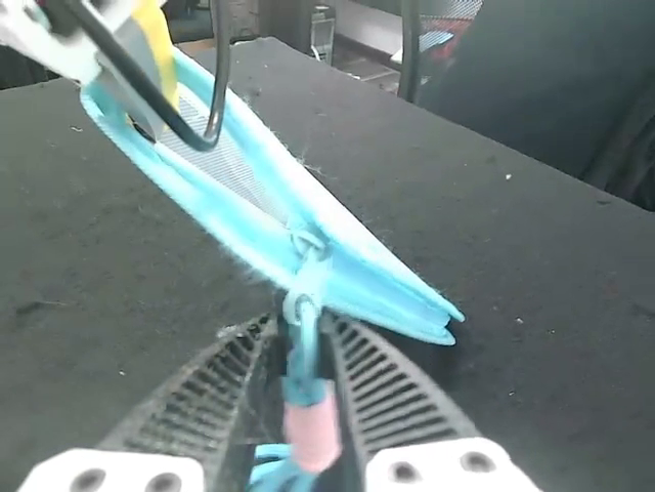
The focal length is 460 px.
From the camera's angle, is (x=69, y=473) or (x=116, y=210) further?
(x=116, y=210)

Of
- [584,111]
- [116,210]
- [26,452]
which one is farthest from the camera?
[584,111]

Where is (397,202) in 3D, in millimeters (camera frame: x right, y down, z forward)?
(63, -32, 386)

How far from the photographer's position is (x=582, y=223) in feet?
1.227

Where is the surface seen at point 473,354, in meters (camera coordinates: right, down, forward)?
(0.091, 0.067, 0.278)

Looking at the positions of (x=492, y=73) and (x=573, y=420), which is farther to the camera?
(x=492, y=73)

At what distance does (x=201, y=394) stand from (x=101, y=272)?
252mm

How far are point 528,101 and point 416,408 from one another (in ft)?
2.095

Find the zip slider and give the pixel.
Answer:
[305, 246]

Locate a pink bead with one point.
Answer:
[310, 429]

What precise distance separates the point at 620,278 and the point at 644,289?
16mm

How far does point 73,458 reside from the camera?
0.248ft

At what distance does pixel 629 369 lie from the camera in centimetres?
27.5

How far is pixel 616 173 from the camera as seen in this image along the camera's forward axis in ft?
1.959

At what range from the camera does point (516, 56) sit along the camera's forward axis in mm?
621

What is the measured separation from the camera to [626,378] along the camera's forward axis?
0.270m

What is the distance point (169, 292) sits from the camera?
0.304 meters

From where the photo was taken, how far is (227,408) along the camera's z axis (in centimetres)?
9.4

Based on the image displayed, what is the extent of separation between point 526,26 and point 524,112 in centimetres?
10.8
